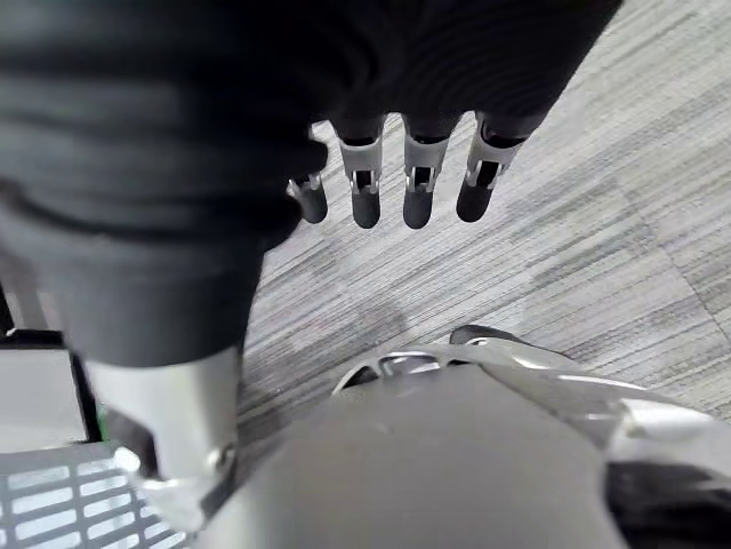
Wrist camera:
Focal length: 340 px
1. the depth at pixel 330,214?
69.0 cm
2. Does pixel 495,260 appear closer to the camera than pixel 676,455 in this picture? Reply YES or NO.
NO
3. Is pixel 465,423 located more distant from the camera compared to pixel 727,321? Reply YES or NO.
NO
